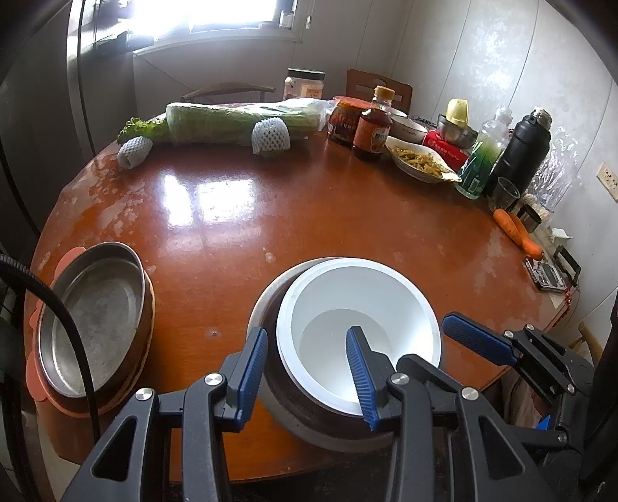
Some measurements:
- Tell me if the white bowl @ (362,310) is nearer to the camera than 40 centimeters. (Use 'None' if it's out of view.)
- yep
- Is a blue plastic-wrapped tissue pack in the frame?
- nope
- depth from camera for pixel (311,400)
Report lengths in cm. Tell me briefly.
- About 11.8 centimeters from the camera.
